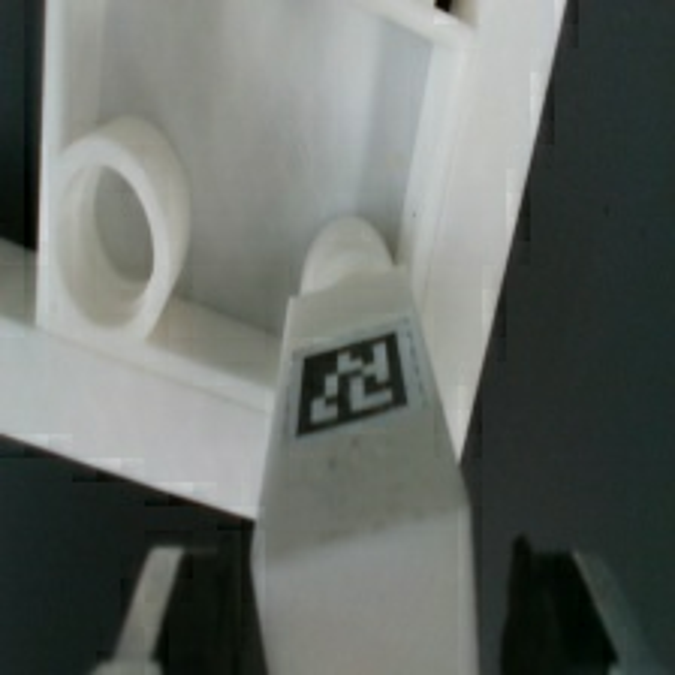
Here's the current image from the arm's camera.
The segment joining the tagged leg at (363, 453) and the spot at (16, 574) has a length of 16.4 cm.
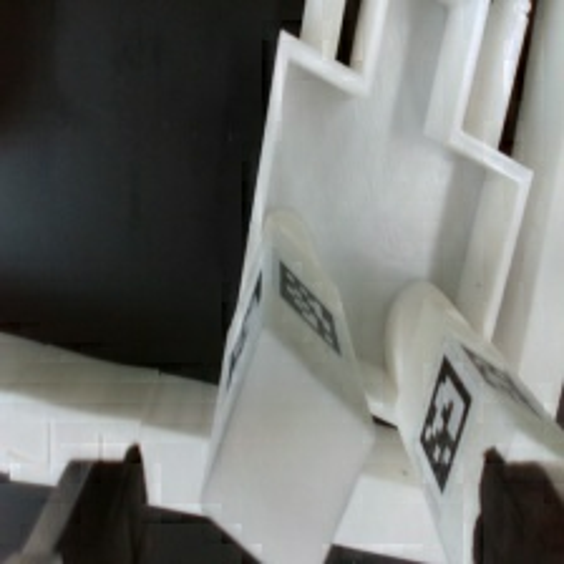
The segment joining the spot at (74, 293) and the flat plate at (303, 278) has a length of 11.3 cm.
